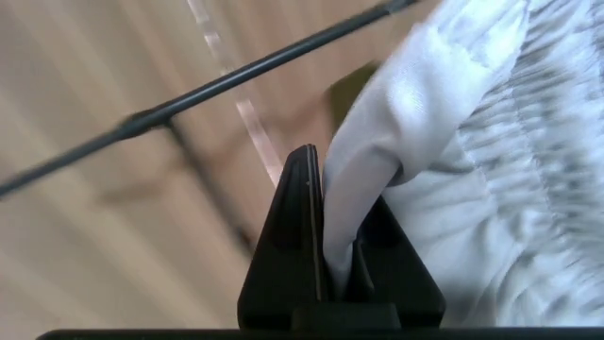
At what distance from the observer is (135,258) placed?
29.35 inches

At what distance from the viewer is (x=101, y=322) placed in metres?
0.789

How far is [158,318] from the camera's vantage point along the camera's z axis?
85.2cm

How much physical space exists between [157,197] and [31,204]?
0.234 m

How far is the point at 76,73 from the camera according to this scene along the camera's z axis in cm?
54.8

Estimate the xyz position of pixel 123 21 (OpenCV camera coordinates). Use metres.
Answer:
(-0.317, -0.267, 0.542)

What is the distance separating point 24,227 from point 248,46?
1.960 ft

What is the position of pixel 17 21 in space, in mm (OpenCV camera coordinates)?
(-457, -241, 490)

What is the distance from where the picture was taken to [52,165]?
1.562 ft

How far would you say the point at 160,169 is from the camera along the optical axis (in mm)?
672

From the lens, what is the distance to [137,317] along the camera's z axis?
2.722ft

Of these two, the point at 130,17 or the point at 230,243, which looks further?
the point at 230,243

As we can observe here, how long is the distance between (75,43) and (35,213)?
35.9 cm

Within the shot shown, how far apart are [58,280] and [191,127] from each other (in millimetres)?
480

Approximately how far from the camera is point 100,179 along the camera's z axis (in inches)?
25.18

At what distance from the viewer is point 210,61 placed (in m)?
0.619

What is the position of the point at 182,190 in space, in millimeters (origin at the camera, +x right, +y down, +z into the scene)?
(-273, 46, 711)

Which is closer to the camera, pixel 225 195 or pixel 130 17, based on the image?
pixel 130 17

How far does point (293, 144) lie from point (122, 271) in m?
0.528

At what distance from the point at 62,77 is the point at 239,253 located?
0.563 metres
